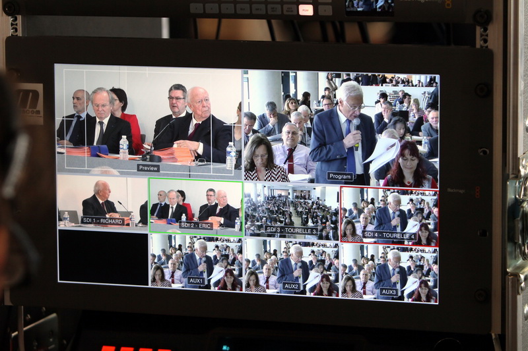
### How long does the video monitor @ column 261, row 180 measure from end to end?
440 mm

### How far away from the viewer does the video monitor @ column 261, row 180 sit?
1022 mm

